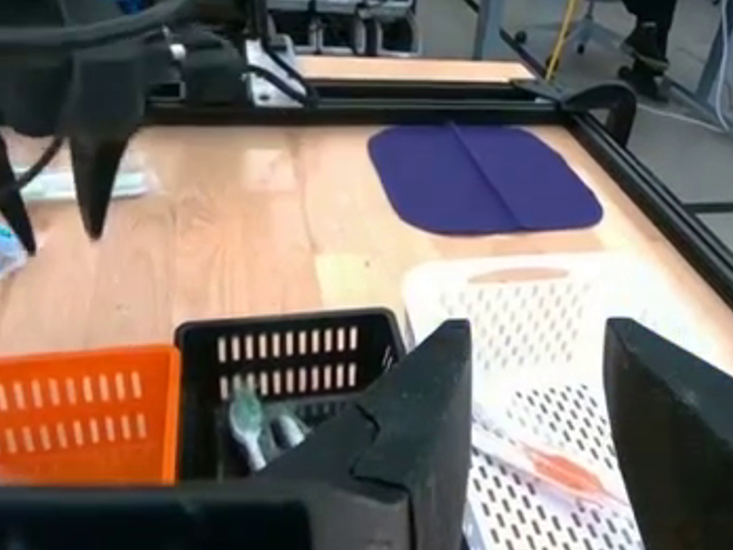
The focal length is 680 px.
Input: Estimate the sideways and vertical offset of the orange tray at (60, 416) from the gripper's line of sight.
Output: 19.6 cm to the left, 13.1 cm down.
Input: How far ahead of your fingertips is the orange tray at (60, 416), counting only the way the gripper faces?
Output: Approximately 15.9 cm.
